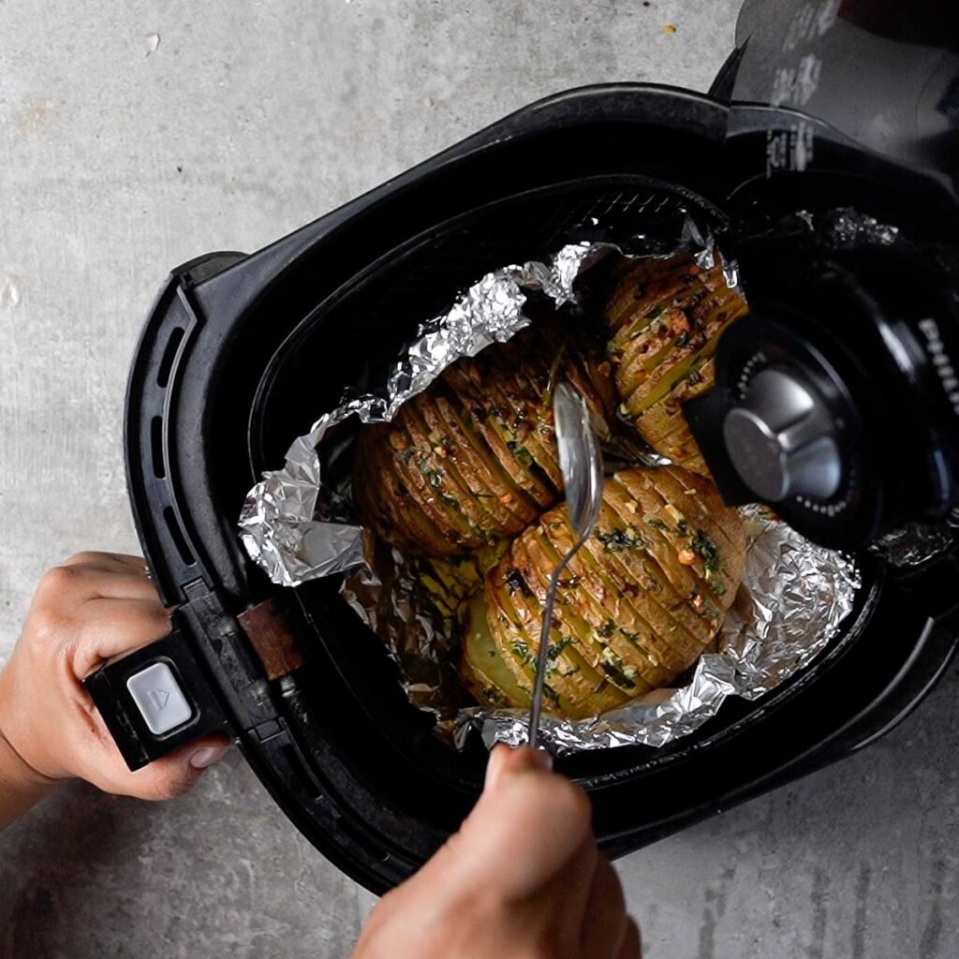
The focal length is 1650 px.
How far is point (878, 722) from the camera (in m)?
0.558
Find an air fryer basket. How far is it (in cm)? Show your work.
Pixel: (364, 361)
Edges: (455, 217), (475, 789)
Size in pixels = √((475 − 455)² + (789 − 217)²) = 572 px
Physical size ≈ 19.7 cm
Distance from the camera = focal length × physical size / size in pixels = 1650 × 19.7 / 572 = 56.8 cm
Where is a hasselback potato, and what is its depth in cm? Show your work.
Pixel: (608, 596)
Edges: (472, 689), (734, 511)
Size in pixels = √((734 − 472)² + (689 − 511)²) = 317 px
Physical size ≈ 11.0 cm
Distance from the camera = focal length × physical size / size in pixels = 1650 × 11.0 / 317 = 57.3 cm
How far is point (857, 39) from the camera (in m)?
0.466
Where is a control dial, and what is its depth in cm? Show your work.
Pixel: (784, 439)
Edges: (755, 376), (813, 498)
Size in pixels = √((813 − 755)² + (498 − 376)²) = 135 px
Physical size ≈ 3.8 cm
Distance from the camera = focal length × physical size / size in pixels = 1650 × 3.8 / 135 = 46.4 cm
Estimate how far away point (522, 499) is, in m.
0.584
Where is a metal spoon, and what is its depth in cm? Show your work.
Pixel: (577, 507)
Edges: (534, 748), (577, 391)
Size in pixels = √((577 − 534)² + (748 − 391)²) = 360 px
Physical size ≈ 12.0 cm
Distance from the camera = focal length × physical size / size in pixels = 1650 × 12.0 / 360 = 55.0 cm
